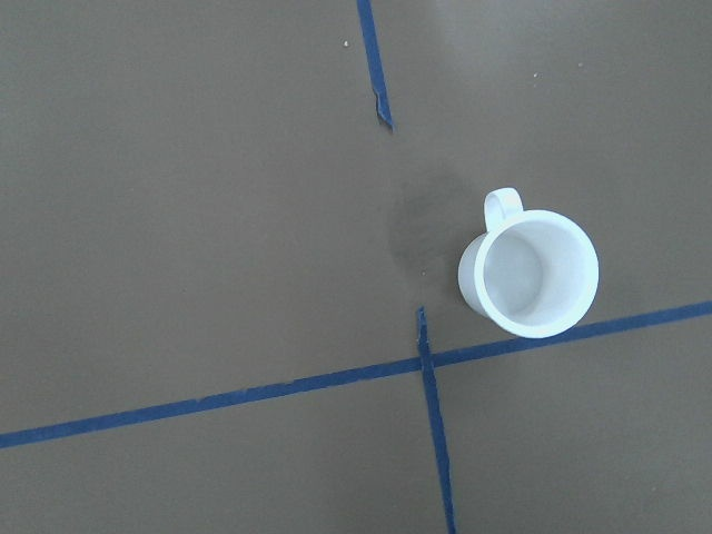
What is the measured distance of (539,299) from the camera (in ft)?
1.22

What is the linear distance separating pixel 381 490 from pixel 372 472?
0.01 meters

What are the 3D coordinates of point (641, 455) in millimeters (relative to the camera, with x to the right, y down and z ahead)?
(213, 139, 385)

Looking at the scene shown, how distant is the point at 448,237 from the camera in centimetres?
38.5

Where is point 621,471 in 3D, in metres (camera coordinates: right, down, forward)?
(0.198, 0.151, 0.384)

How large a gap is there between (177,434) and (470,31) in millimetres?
369

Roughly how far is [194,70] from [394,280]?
8.46 inches

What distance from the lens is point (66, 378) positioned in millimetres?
371

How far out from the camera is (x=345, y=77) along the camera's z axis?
38.7cm

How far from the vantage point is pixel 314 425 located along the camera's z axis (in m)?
0.38

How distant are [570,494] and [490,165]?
0.25 meters

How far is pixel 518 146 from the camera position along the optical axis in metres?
0.39

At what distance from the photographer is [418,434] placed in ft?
1.24

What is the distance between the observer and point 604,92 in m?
0.39

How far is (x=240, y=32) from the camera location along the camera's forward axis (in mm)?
385

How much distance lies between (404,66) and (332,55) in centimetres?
5.5

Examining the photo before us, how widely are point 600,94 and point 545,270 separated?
5.75 inches

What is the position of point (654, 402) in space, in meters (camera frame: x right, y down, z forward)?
(0.224, 0.100, 0.386)
